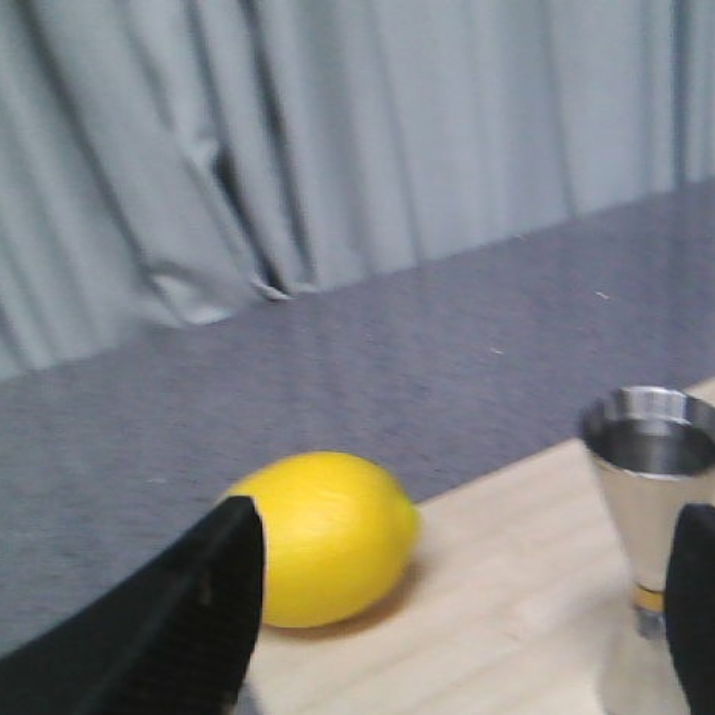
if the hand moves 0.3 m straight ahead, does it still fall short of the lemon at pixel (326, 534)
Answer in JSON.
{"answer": false}

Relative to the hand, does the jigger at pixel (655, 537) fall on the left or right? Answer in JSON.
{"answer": "right"}

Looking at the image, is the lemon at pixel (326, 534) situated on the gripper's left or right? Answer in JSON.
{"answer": "left"}

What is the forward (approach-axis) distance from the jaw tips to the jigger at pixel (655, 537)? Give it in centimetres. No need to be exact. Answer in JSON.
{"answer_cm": 10}

